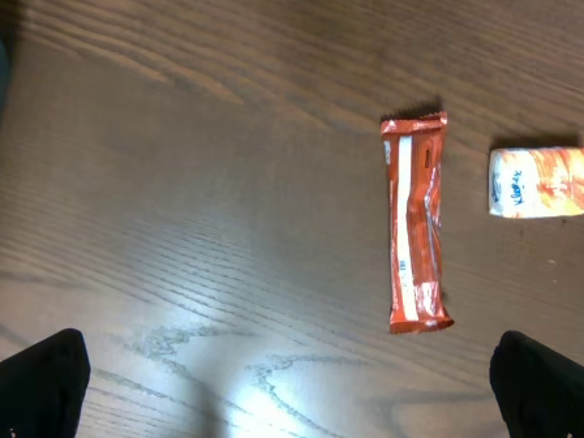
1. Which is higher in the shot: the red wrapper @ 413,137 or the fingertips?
the red wrapper @ 413,137
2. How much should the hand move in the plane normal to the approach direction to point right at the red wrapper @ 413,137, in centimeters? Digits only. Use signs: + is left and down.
-10.1, 3.0
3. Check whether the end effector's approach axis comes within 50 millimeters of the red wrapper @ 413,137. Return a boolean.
false
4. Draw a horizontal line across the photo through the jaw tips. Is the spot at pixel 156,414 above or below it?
below
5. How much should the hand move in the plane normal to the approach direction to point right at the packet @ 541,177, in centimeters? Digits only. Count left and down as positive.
-19.7, 5.4
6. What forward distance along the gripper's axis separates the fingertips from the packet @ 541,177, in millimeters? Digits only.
233
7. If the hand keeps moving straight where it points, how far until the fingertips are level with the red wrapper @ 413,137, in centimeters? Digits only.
26.0
